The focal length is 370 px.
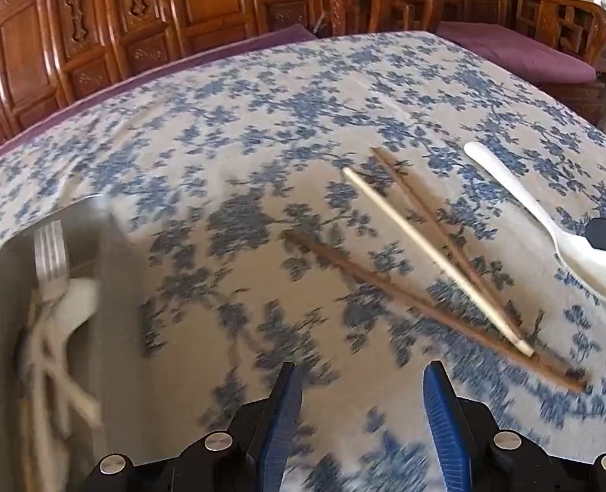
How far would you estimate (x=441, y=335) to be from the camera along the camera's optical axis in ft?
0.602

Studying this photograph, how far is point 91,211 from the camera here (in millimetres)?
233

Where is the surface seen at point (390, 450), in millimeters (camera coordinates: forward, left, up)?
(145, -37, -94)

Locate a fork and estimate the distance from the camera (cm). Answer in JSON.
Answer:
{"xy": [52, 263], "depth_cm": 20.9}

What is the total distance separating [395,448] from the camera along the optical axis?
0.146m

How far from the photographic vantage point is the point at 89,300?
0.214 meters

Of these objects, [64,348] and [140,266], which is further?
[140,266]

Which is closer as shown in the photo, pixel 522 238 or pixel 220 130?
pixel 522 238

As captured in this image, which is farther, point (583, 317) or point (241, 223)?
point (241, 223)

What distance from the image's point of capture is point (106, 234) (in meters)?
0.198

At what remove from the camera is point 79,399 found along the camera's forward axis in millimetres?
169

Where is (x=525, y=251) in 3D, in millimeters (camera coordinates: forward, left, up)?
(215, -149, -1)

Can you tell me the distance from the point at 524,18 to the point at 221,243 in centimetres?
151.6

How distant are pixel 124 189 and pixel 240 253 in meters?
0.170

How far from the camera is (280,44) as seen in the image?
0.959 metres

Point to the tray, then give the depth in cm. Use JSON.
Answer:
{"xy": [127, 292], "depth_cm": 20.7}

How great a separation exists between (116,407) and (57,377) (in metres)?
0.081

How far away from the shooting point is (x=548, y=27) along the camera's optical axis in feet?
3.090

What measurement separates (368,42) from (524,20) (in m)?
1.035
